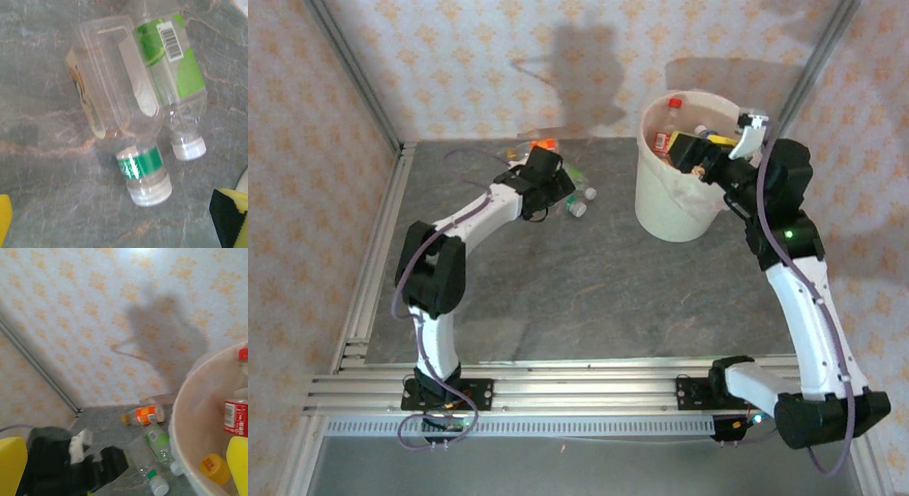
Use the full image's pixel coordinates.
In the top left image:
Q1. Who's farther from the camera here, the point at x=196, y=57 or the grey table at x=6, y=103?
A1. The point at x=196, y=57.

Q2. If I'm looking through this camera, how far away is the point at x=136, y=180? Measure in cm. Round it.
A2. 18 cm.

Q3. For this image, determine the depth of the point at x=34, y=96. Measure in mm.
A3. Depth: 180 mm.

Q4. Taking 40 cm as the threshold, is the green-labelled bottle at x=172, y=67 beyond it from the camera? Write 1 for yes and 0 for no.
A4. 0

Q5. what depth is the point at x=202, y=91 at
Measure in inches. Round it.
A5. About 8 in.

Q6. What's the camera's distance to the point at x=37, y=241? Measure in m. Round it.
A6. 0.17 m, roughly.

